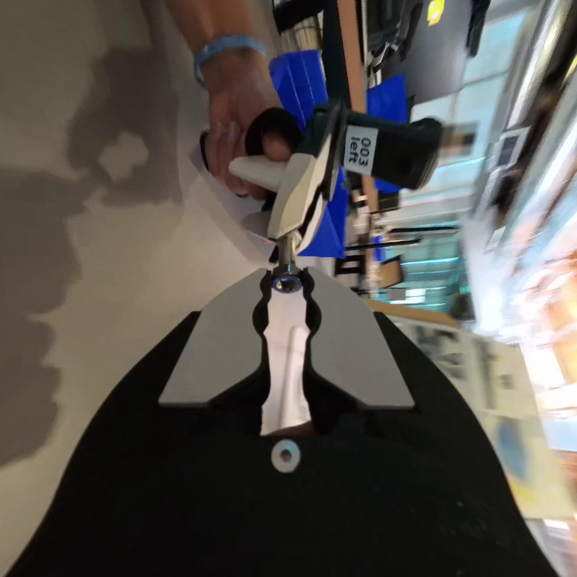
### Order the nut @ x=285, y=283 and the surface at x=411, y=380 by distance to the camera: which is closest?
The surface at x=411, y=380.

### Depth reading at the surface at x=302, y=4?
135.0 cm.

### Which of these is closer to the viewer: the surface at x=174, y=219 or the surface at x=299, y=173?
The surface at x=299, y=173.

